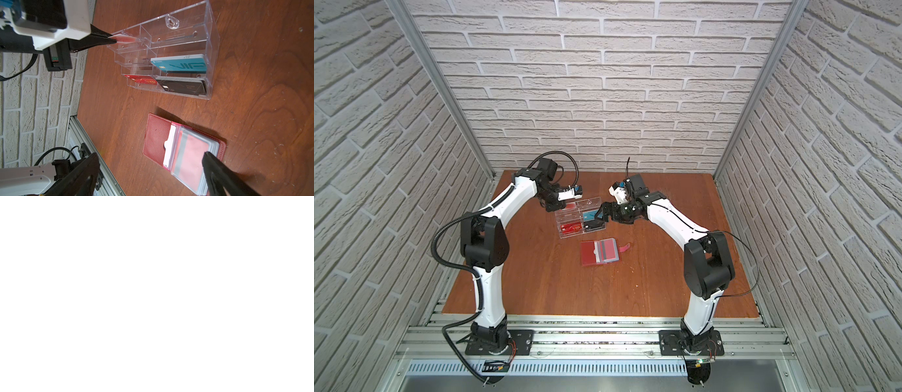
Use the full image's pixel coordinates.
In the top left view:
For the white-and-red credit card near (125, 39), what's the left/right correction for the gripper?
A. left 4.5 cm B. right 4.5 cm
A. left 4.5 cm

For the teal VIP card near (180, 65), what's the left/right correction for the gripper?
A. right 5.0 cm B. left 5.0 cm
A. right 5.0 cm

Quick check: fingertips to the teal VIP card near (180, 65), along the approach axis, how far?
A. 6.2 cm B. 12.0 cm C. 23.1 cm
B. 12.0 cm

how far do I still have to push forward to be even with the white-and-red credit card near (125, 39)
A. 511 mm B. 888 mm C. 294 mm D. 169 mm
D. 169 mm

